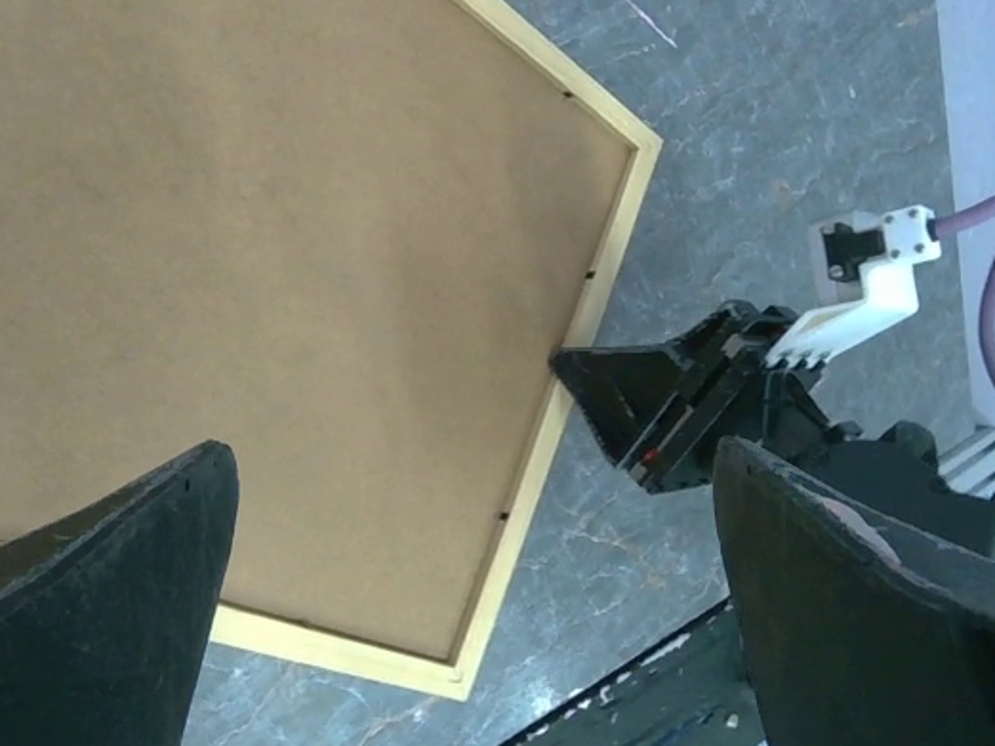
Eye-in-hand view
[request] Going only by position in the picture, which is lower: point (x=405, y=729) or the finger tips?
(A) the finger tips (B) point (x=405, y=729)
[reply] B
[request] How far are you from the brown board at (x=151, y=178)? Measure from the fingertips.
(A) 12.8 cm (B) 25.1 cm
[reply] B
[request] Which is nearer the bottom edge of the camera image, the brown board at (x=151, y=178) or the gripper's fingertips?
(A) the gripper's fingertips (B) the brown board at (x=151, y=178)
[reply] A
